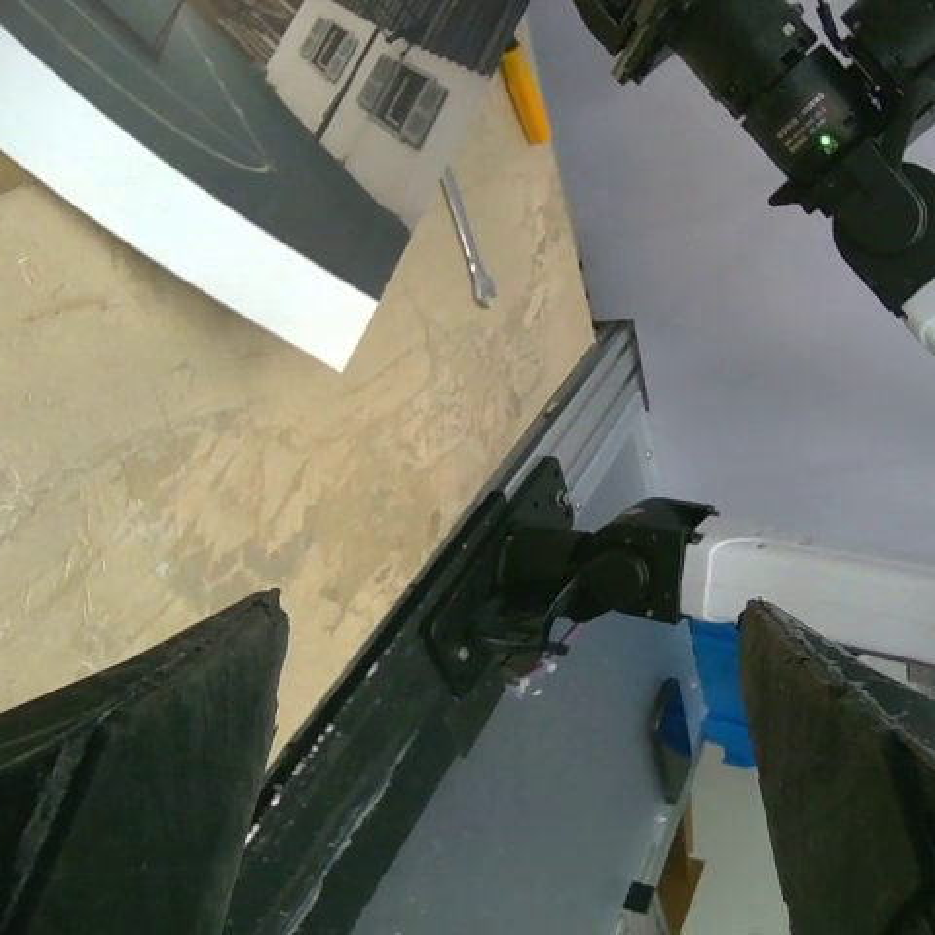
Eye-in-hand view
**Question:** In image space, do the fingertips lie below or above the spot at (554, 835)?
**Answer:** above

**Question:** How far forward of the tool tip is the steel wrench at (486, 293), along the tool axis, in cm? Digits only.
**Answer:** 38.8

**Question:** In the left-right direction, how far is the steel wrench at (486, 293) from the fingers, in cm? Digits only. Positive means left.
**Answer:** 4.0

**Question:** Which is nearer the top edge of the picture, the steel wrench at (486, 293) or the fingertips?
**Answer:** the steel wrench at (486, 293)

